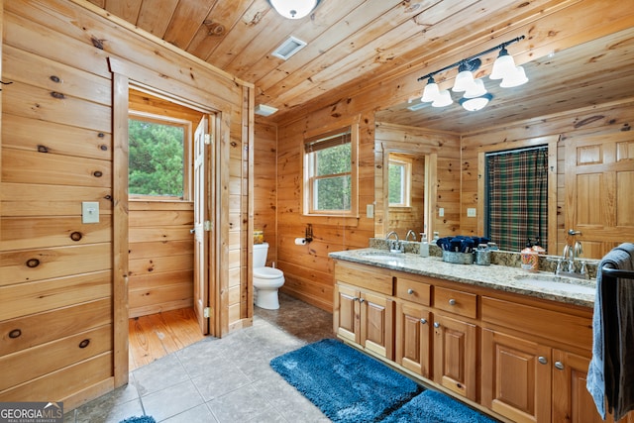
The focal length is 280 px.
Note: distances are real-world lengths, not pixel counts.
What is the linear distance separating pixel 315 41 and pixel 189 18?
877 mm

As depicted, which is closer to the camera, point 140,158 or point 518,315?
point 518,315

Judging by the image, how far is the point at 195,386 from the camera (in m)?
1.87

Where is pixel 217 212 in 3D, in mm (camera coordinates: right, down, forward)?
(-899, 9, 2572)

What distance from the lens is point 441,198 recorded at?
231 centimetres

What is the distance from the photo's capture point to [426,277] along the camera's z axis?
1.82m

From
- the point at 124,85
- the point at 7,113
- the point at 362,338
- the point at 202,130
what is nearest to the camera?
the point at 7,113

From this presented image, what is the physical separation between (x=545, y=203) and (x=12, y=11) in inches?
124

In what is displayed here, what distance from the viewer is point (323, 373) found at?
200 cm

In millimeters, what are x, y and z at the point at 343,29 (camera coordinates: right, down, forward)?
(186, -1290, 2016)

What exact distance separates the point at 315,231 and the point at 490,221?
195 cm

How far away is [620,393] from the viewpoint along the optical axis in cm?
90

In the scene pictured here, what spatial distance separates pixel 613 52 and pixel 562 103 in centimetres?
30

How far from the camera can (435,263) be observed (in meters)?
2.04

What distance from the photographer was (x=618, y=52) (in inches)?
60.4

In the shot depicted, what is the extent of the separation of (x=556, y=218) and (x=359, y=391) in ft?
5.37

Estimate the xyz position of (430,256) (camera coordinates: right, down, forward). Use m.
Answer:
(0.93, 0.36, 2.32)

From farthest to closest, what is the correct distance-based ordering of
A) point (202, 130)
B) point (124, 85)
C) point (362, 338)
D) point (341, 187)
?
point (341, 187) → point (202, 130) → point (362, 338) → point (124, 85)

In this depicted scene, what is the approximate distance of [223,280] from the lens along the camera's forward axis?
8.47 feet

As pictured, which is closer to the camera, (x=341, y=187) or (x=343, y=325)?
(x=343, y=325)

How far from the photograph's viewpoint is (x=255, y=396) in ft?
5.86

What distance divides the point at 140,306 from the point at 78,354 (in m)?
1.52
